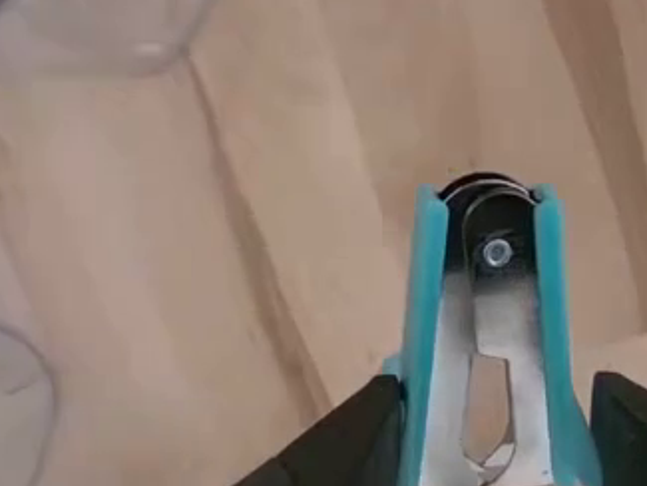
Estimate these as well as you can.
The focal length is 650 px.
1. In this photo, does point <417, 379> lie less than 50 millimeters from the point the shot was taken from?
No.
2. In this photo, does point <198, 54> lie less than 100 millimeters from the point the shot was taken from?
No.
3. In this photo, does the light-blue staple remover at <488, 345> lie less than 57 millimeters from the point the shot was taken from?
No.
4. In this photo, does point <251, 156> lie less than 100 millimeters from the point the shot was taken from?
No.
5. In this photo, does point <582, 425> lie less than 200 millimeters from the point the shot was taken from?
Yes.
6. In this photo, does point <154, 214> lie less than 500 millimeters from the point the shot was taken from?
Yes.
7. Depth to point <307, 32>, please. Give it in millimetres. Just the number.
226
